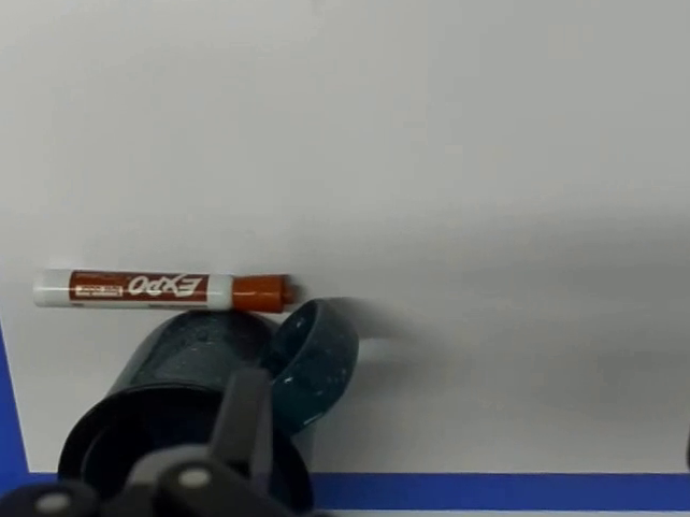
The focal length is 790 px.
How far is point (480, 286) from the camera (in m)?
0.372
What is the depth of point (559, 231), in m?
0.361
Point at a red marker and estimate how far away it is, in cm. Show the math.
Location: (63, 288)
Opposite edges: (33, 288), (292, 293)
Apparent size = √((292 − 33)² + (293 − 288)²) = 259 px
Actual size ≈ 12.6 cm
Distance = focal length × actual size ÷ apparent size = 790 × 12.6 ÷ 259 = 38.4 cm
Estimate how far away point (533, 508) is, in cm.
41.7
